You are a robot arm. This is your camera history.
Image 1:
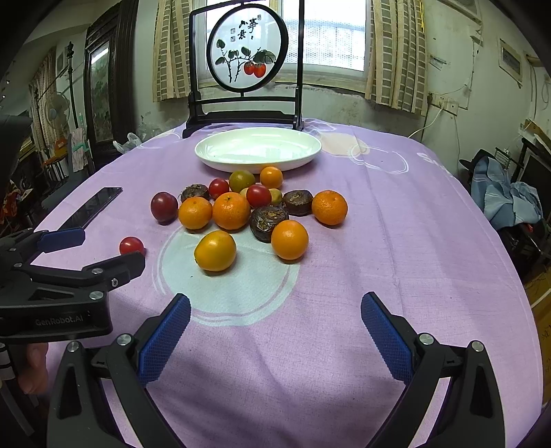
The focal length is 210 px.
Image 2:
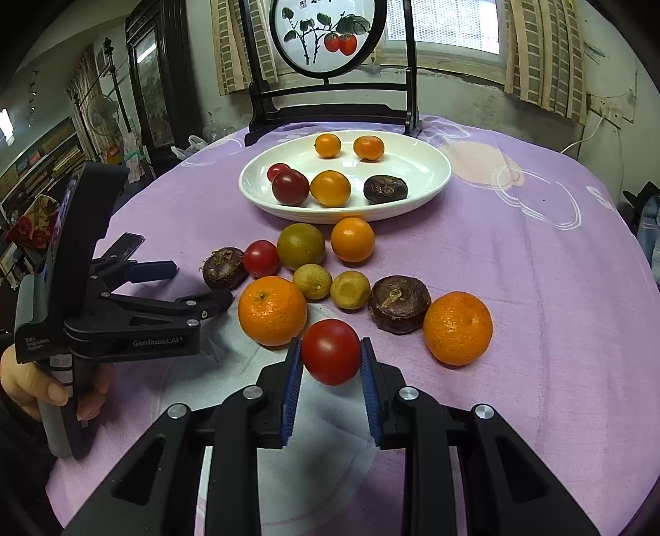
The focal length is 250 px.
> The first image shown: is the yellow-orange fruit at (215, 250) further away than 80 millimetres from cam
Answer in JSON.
{"estimate": true}
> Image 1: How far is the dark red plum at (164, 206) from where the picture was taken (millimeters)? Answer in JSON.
{"estimate_mm": 240}
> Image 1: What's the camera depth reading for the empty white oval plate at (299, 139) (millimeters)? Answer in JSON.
{"estimate_mm": 453}
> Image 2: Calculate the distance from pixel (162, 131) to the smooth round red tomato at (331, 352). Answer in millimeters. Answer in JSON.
{"estimate_mm": 1847}
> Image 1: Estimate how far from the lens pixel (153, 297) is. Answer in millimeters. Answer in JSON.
{"estimate_mm": 171}
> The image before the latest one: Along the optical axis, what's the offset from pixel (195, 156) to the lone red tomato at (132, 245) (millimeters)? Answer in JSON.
{"estimate_mm": -231}
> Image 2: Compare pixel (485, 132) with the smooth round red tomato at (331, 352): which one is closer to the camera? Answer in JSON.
{"estimate": "smooth round red tomato at (331, 352)"}
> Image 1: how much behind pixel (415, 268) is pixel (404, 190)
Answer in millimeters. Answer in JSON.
{"estimate_mm": 123}
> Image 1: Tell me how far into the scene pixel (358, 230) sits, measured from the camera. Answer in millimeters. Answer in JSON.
{"estimate_mm": 249}
